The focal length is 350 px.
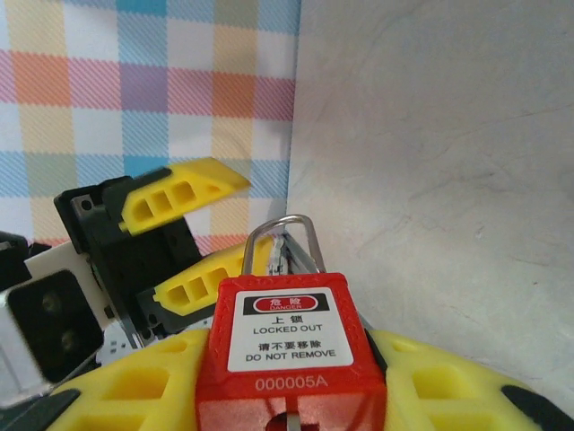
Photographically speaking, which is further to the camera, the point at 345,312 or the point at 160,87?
the point at 160,87

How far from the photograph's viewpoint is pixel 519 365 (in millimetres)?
243

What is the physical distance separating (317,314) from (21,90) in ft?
2.515

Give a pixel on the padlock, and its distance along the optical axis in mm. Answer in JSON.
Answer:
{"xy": [292, 347], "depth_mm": 78}

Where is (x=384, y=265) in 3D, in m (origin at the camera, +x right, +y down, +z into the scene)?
(0.117, 0.056, 0.408)

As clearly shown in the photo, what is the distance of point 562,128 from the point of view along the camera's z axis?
21.4 centimetres

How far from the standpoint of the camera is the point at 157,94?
2.269 feet

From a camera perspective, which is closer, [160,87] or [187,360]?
[187,360]

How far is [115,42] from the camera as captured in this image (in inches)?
25.54

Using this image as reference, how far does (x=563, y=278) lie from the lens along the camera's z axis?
0.704ft

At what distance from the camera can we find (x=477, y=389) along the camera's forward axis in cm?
6.2

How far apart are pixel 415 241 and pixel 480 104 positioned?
0.458 ft

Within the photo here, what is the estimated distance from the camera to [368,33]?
436 mm

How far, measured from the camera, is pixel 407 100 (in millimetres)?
361

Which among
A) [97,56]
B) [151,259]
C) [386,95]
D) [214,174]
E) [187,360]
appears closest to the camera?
[187,360]

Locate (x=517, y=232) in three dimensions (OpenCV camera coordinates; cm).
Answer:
(16.4, 1.1, 24.3)

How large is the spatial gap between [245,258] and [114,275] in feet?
0.292

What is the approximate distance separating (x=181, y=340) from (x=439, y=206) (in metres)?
0.290
